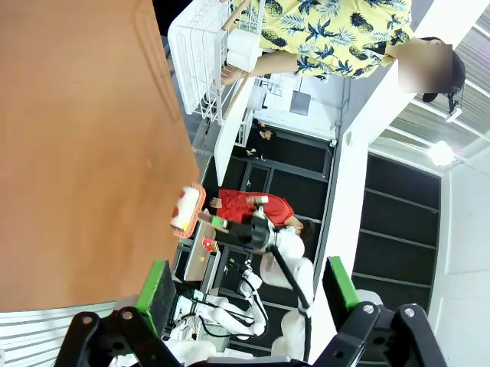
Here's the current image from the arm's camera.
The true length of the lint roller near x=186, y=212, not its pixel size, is 140 mm.
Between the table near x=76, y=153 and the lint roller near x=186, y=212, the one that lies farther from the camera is the lint roller.
